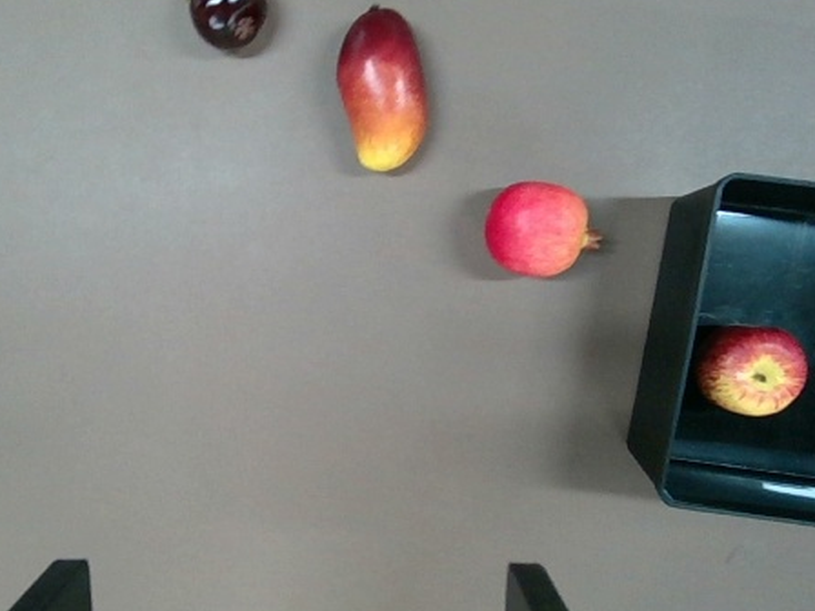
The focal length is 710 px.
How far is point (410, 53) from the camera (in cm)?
53.5
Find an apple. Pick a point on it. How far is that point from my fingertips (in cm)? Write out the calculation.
Where the fingertips would meet: pixel (298, 599), depth ≈ 16.4 cm
Apple: pixel (750, 366), depth ≈ 53.2 cm
Ahead = object depth - fingertip depth = 53.2 - 16.4 = 36.8 cm
Right of the fingertips ≈ 32.0 cm
Down from the fingertips ≈ -3.7 cm
Total distance = sqrt(ahead^2 + right^2 + down^2) = sqrt(36.8^2 + 32.0^2 + (-3.7)^2) = 48.9 cm
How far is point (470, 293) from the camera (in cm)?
60.2
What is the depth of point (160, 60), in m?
0.59
